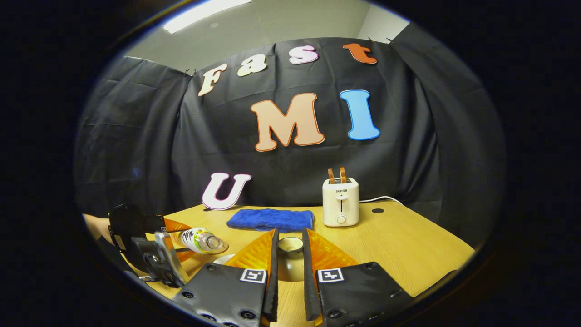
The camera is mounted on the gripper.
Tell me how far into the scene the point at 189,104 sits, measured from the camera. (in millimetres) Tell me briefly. From the viewpoint of this photo, the point at 189,104 is 966 millimetres away.
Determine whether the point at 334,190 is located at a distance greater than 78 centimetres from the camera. No.
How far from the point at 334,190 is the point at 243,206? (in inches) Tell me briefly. The distance of the point at 243,206 from the point at 334,190 is about 23.3 inches.
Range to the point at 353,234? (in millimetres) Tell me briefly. The camera is separated from the point at 353,234 by 389 millimetres.
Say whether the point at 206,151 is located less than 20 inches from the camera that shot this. No.
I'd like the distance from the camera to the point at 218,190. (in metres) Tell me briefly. From the lens, the point at 218,190 is about 0.886 metres away.
